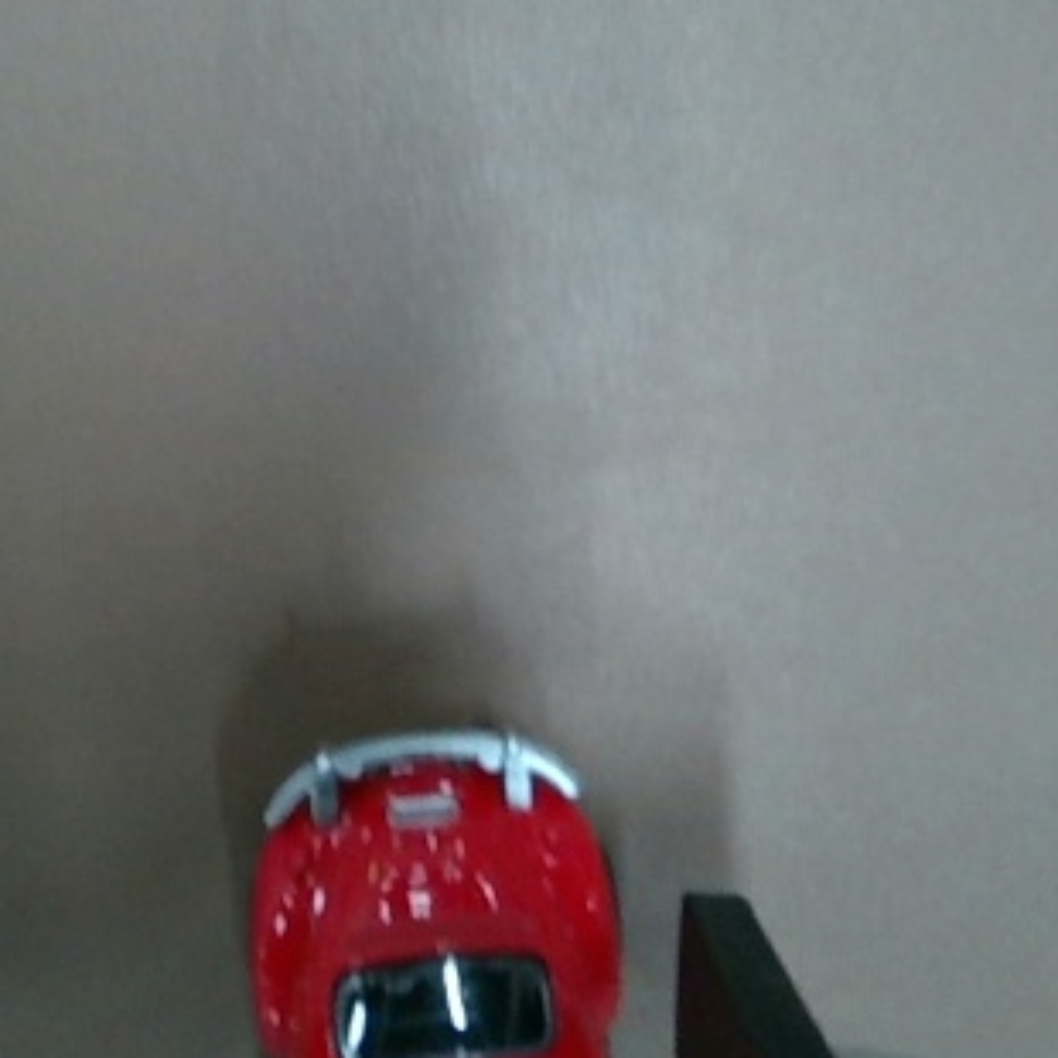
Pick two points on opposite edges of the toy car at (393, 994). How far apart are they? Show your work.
Real span ≈ 4.1 cm
Endpoints: (257, 994), (619, 994)
Span in the image = 619 − 257 = 362 px
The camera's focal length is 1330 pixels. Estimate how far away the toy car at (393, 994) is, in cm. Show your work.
Depth = focal length × real span / span in the image = 1330 × 4.1 / 362 = 15.1 cm
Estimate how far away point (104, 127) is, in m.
0.163
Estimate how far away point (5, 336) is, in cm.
16.5
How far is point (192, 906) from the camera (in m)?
0.173
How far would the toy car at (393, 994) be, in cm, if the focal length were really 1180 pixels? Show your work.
Depth = focal length × real span / span in the image = 1180 × 4.1 / 362 = 13.4 cm
